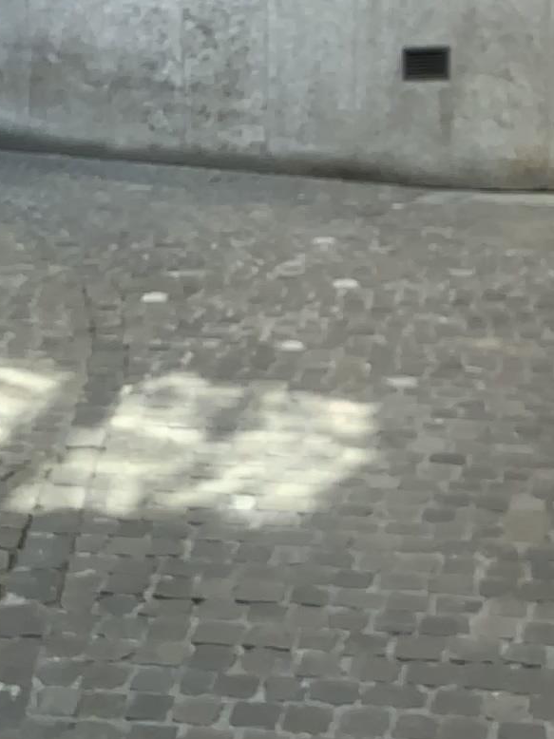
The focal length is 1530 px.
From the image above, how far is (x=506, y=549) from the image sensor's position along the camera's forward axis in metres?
3.52

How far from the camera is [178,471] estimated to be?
4089 mm

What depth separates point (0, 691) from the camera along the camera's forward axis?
2932mm

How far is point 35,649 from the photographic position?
3.10 meters

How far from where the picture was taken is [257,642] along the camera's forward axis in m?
3.12

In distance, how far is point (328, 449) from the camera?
13.8ft
